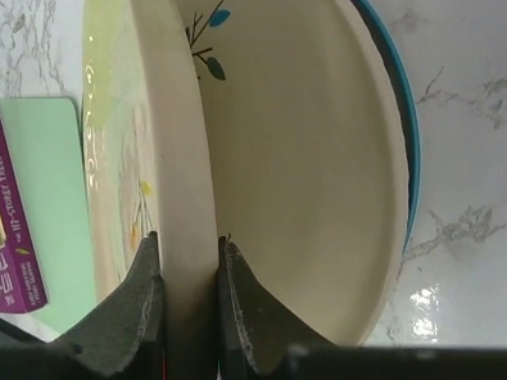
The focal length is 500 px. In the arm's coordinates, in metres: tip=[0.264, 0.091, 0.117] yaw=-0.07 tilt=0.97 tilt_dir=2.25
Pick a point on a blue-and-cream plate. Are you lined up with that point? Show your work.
Blue-and-cream plate: at (308, 130)
Spot straight below the gripper: (303, 214)
Gap right in the picture: about 0.000 m
Gap up in the picture: about 0.032 m
Picture right, in the arm's axes = (cos(yaw), sin(yaw)) = (cos(-0.07), sin(-0.07)) = (0.998, -0.070)
Picture up, in the arm's axes = (-sin(yaw), cos(yaw)) = (0.070, 0.998)
Move = gap right * picture right + gap up * picture up = 0.000 * (0.998, -0.070) + 0.032 * (0.070, 0.998) = (0.002, 0.032) m
New position = tip + move = (0.264, 0.091) + (0.002, 0.032) = (0.266, 0.123) m
Length of the move = sqrt(0.002^2 + 0.032^2) = 0.032 m
Lined up (within 0.02 m)? 0.032 >= 0.02, so no
